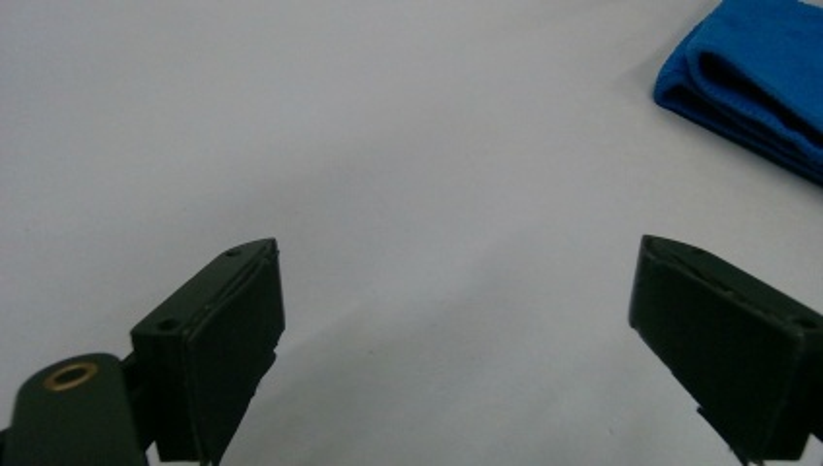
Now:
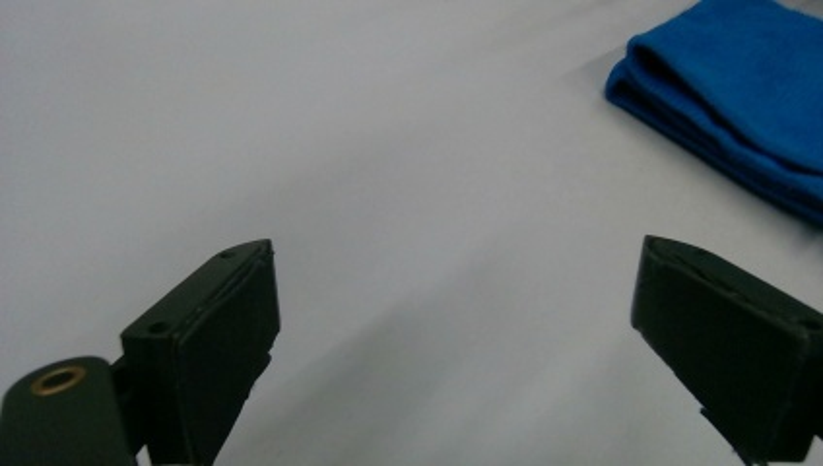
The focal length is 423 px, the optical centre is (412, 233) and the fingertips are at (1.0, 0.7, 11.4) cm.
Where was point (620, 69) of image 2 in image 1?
[677, 75]
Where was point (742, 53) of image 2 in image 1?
[777, 52]
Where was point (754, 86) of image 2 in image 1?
[801, 86]
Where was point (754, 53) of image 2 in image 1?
[788, 52]
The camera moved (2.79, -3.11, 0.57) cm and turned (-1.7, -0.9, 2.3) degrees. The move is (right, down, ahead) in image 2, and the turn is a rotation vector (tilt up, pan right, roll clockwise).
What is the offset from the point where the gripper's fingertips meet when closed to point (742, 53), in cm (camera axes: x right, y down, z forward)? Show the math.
Match in image 1: (777, 52)
Lens distortion: small
Corrected for the turn = (777, 52) rotated by (1.7, 0.9, -2.3) degrees = (786, 19)
Shift in x = 786 - 742 = 44 px
Pixels from centre = 786 - 412 = 374 px
Depth = (focal length × move right - pixels from centre × move ahead) / shift = (423 × 2.79 - 374 × 0.57) / 44 = (1180.17 - 213.18) / 44 = 966.99 / 44 = 22.0 cm
Right of the camera ≈ 17.4 cm
Down from the camera ≈ -9.5 cm
From the fingertips = (right, down, depth) - fingertips = (17.4, -9.5, 22.0) - (1.0, 0.7, 11.4) = (16.4, -10.2, 10.6) cm
Between the fingers? no
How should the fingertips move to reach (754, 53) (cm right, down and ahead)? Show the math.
Match in image 1: (788, 52)
Lens distortion: small
Corrected for the turn = (788, 52) rotated by (1.7, 0.9, -2.3) degrees = (797, 19)
Shift in x = 797 - 754 = 43 px
Pixels from centre = 797 - 412 = 385 px
Depth = (focal length × move right - pixels from centre × move ahead) / shift = (423 × 2.79 - 385 × 0.57) / 43 = (1180.17 - 219.45) / 43 = 960.72 / 43 = 22.3 cm
Right of the camera ≈ 18.2 cm
Down from the camera ≈ -9.6 cm
From the fingertips = (right, down, depth) - fingertips = (18.2, -9.6, 22.3) - (1.0, 0.7, 11.4) = (17.2, -10.3, 10.9) cm
Between the fingers? no
